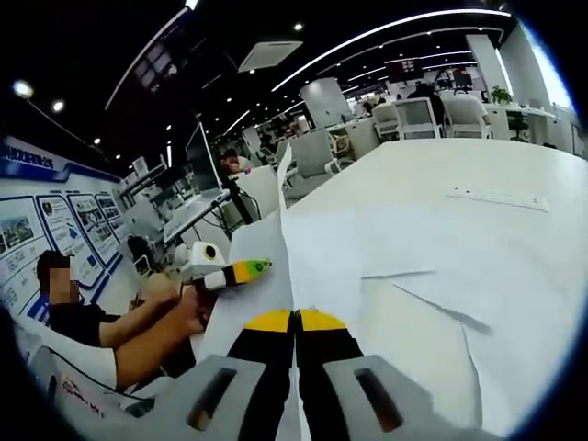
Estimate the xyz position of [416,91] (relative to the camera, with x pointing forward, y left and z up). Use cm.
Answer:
(159.6, -150.2, 161.6)

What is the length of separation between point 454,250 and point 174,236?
65.6 centimetres

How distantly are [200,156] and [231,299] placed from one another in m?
0.535

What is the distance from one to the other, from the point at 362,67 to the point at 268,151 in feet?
13.278

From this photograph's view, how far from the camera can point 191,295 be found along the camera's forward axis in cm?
27.3

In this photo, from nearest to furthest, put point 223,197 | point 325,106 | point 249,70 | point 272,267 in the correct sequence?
1. point 272,267
2. point 223,197
3. point 249,70
4. point 325,106

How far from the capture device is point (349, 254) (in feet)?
1.078

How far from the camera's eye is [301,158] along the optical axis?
6.893 ft

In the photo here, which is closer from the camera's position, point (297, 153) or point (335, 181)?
point (335, 181)

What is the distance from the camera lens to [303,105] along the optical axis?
16.775ft

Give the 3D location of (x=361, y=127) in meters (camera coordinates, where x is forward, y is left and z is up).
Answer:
(3.101, -1.240, 1.767)

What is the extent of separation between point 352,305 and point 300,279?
0.366 feet

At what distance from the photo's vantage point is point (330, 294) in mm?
269

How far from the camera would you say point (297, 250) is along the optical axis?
40.8 centimetres

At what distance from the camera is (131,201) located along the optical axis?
3493 millimetres

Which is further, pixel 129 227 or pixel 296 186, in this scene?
pixel 129 227

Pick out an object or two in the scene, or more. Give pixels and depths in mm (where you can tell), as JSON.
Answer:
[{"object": "table", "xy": [514, 175]}, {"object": "paper sheet", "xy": [349, 239], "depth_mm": 365}]

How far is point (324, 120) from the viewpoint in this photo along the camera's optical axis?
5.275 metres
